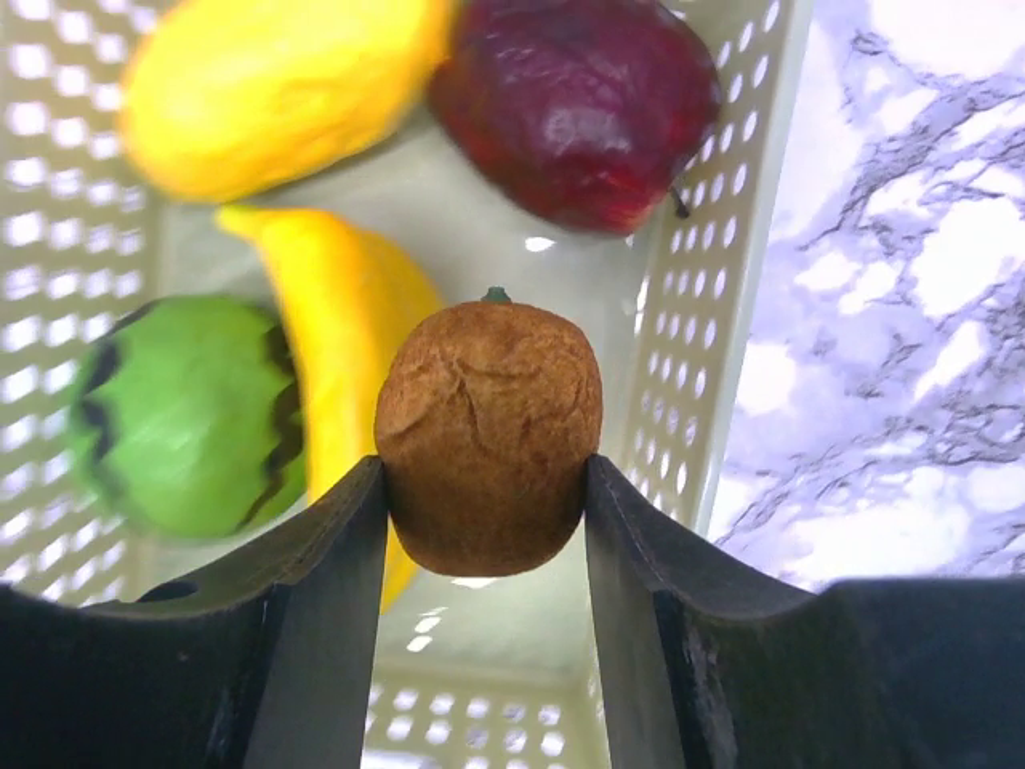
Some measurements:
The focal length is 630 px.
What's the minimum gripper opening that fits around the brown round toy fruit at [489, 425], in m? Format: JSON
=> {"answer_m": 0.049}
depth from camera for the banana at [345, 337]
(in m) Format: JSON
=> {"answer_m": 0.183}
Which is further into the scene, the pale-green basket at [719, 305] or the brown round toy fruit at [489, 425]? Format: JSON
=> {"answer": "pale-green basket"}
